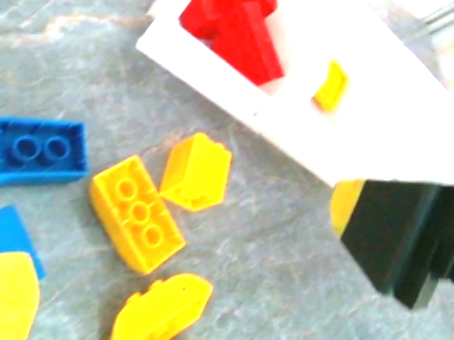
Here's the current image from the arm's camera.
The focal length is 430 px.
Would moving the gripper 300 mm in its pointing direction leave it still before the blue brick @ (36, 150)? no
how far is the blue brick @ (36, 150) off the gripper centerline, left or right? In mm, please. left 113 mm
